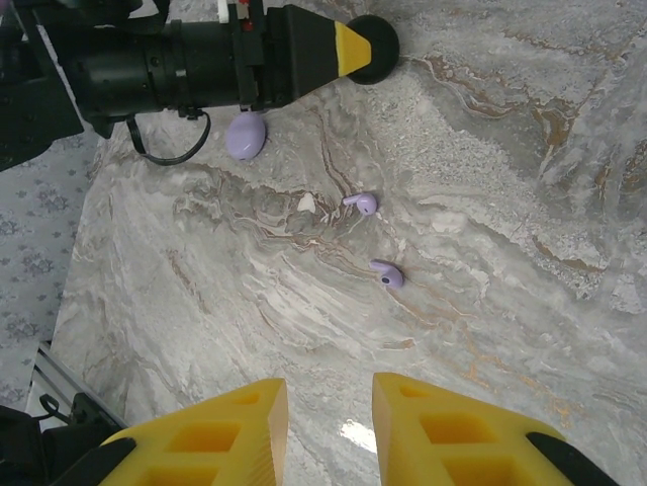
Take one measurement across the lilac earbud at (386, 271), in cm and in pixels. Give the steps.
Physical size ≈ 2.7 cm
Edge pixels: (377, 260), (400, 288)
Size in the image = √((400 − 377)² + (288 − 260)²) = 36 px
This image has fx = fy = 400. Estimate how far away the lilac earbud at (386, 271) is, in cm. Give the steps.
Depth = focal length × physical size / size in the image = 400 × 2.7 / 36 = 30.0 cm
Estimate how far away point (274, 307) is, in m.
0.360
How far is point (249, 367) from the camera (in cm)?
36.8
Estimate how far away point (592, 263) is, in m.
0.215
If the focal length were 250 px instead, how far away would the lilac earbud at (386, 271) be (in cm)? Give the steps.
Depth = focal length × physical size / size in the image = 250 × 2.7 / 36 = 18.8 cm
